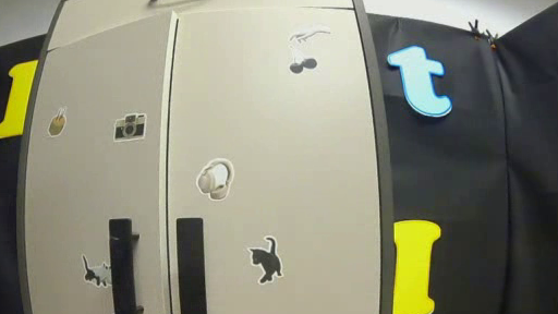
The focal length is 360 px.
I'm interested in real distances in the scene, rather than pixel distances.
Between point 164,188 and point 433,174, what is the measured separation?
828mm

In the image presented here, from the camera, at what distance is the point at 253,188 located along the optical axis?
40.1 cm

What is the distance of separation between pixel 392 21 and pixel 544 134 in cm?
65.8

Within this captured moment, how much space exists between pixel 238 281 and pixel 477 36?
133.4 cm

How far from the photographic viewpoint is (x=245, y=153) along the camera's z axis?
1.354 ft

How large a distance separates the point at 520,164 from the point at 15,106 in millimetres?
1638

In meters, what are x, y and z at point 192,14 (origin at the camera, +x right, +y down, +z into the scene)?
(-0.123, -0.248, 0.475)

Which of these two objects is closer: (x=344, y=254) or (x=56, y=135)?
(x=344, y=254)

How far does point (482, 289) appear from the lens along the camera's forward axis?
2.898 ft

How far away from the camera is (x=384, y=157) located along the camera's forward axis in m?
0.414

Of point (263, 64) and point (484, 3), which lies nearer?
point (263, 64)

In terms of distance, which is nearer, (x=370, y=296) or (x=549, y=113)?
(x=370, y=296)

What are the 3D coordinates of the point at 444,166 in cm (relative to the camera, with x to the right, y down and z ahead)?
(50.1, 1.3, 98.4)

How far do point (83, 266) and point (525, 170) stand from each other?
1163 mm

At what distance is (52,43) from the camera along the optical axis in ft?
1.566

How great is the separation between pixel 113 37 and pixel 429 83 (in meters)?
0.925

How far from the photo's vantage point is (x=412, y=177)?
96.8 centimetres

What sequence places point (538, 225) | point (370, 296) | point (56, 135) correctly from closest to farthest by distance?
point (370, 296), point (56, 135), point (538, 225)

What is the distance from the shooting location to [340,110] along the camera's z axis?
0.426 m

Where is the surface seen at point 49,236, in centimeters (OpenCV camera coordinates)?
(-31.9, 10.9, 39.8)

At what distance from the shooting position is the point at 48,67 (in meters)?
0.466

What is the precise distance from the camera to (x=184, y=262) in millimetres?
373

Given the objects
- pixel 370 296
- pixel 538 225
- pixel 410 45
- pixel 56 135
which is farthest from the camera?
pixel 410 45
